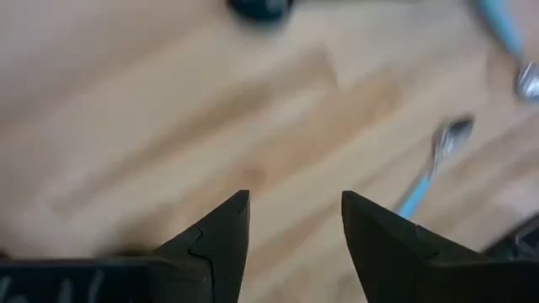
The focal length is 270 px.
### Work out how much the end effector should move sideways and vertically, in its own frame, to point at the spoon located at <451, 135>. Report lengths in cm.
right 17.4; down 2.1

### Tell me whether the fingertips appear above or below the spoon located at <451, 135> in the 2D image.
below

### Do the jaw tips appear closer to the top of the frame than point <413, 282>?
yes

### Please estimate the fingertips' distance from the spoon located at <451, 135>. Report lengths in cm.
24.5

